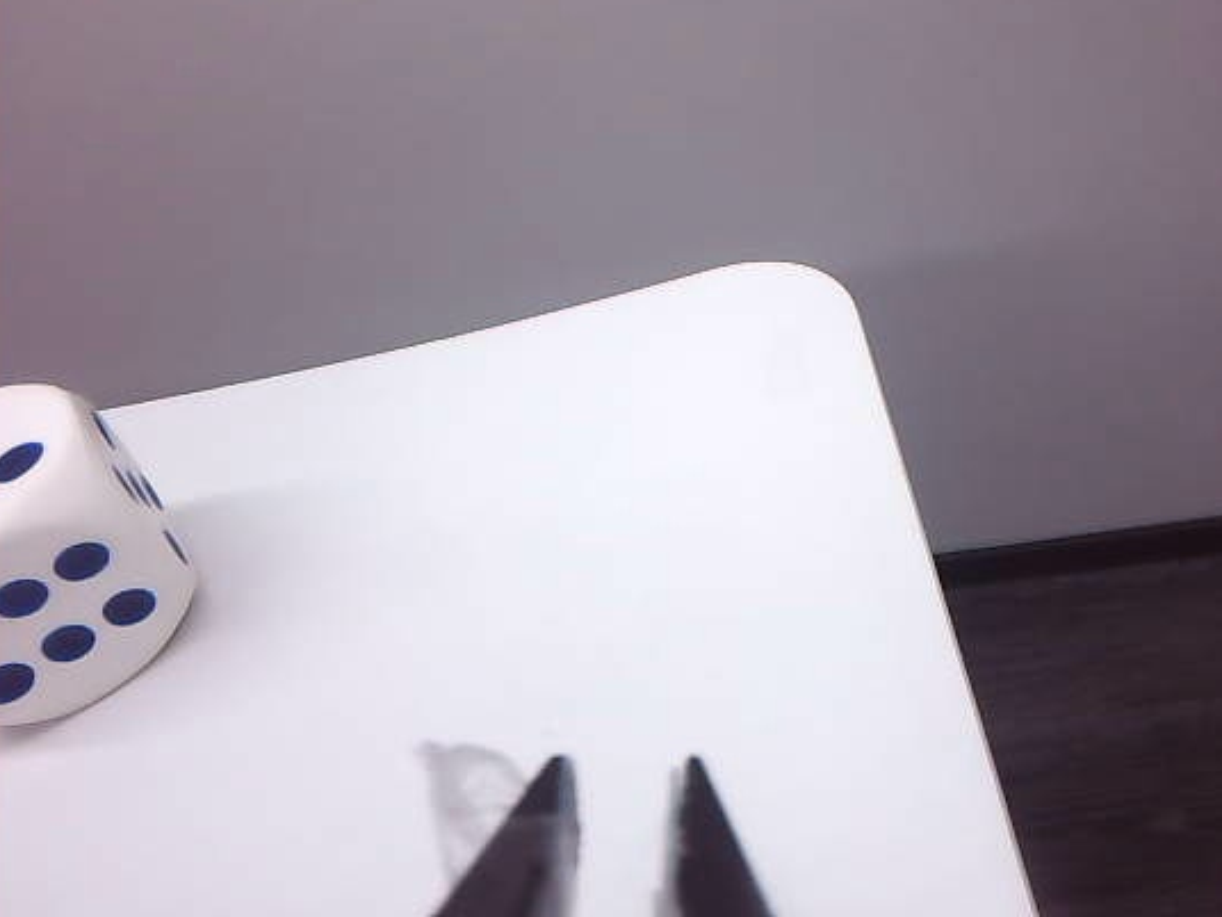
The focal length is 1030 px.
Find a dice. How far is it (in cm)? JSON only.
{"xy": [55, 555], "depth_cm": 32.1}
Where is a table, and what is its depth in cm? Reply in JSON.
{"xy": [546, 505], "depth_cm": 39.0}
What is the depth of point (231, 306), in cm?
87.1
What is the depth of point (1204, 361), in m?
0.98
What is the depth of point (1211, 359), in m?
0.98
